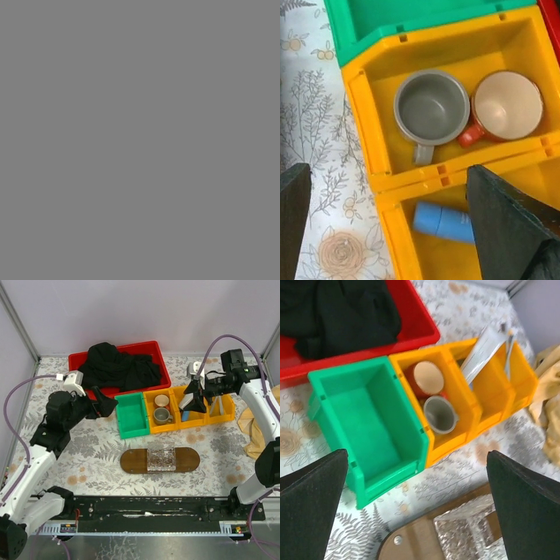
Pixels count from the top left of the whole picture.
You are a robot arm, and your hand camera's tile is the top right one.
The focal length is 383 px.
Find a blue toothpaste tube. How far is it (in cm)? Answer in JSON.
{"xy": [442, 221], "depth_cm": 33.4}
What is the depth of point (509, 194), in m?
0.11
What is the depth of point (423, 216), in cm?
33.4
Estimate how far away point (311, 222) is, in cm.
35.9
